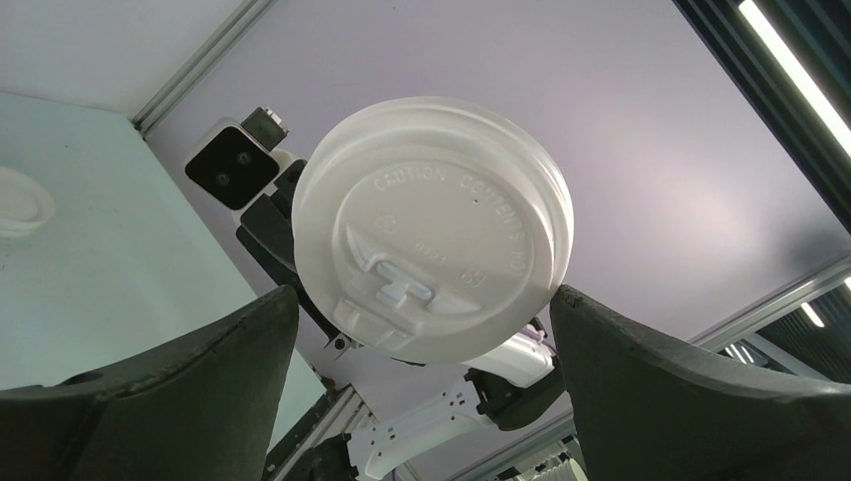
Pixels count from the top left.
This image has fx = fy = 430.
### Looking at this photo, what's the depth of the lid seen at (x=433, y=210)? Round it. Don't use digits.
Twelve centimetres.

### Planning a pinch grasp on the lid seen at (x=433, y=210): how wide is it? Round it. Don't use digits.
Eight centimetres.

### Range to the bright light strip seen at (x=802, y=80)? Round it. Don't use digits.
Two hundred thirty-four centimetres.

